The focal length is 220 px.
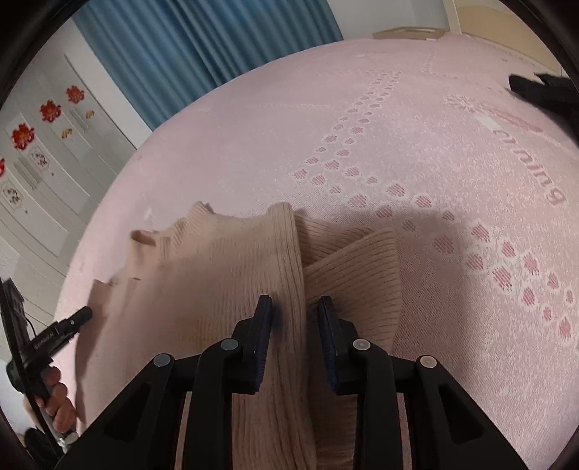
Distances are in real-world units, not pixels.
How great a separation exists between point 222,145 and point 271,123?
0.295ft

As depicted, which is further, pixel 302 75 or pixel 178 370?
pixel 302 75

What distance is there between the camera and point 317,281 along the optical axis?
126 mm

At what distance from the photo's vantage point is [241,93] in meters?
0.556

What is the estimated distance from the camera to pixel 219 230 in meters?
0.186

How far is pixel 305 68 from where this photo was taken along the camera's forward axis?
49.8cm

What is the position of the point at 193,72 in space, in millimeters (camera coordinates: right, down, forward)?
(-789, -1370, 1222)

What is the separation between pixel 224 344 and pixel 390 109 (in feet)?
0.955

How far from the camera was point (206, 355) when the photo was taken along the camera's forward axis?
0.222 ft

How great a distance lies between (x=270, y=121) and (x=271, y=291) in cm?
29.0

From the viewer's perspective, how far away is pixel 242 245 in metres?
0.163

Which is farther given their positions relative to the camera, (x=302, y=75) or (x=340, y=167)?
(x=302, y=75)

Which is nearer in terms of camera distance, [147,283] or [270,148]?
[147,283]

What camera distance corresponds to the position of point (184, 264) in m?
0.183

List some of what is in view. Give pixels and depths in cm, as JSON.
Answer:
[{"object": "bedsheet", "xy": [398, 145], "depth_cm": 17.8}]

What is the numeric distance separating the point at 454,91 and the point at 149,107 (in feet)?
6.971

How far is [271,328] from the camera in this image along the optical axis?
113 millimetres

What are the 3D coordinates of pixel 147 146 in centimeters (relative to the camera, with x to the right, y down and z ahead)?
(-66.9, -45.5, 78.2)
